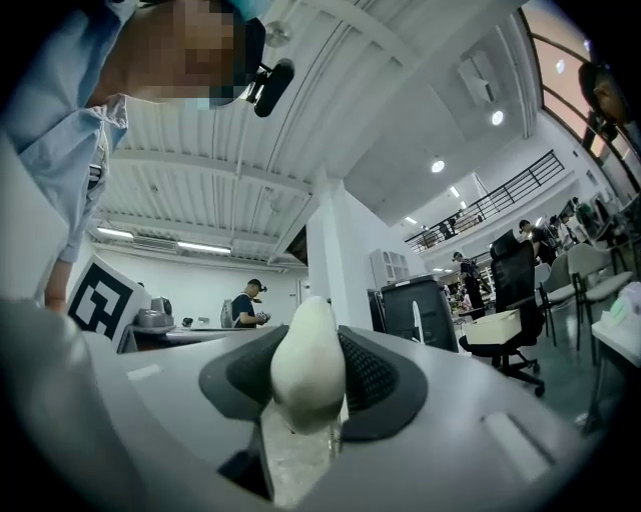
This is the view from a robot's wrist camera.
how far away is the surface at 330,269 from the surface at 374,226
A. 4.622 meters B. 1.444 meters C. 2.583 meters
C. 2.583 meters
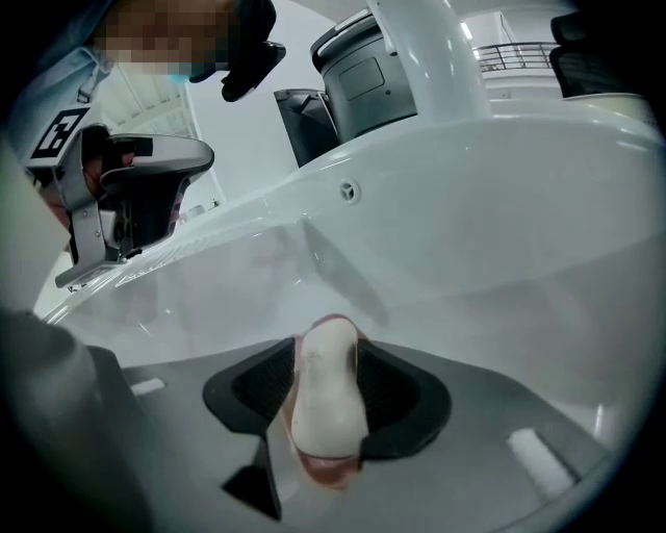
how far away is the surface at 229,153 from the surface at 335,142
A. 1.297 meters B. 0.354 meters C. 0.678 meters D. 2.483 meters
C. 0.678 meters
